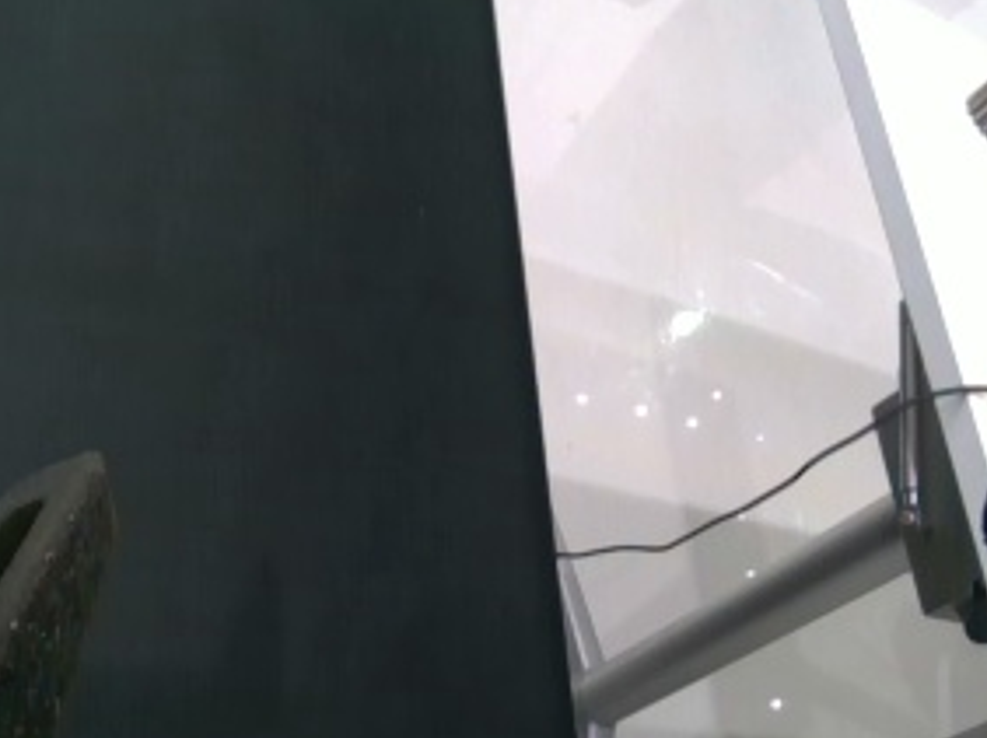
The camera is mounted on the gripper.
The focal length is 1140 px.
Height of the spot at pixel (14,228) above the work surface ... 0.000 m
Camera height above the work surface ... 0.360 m
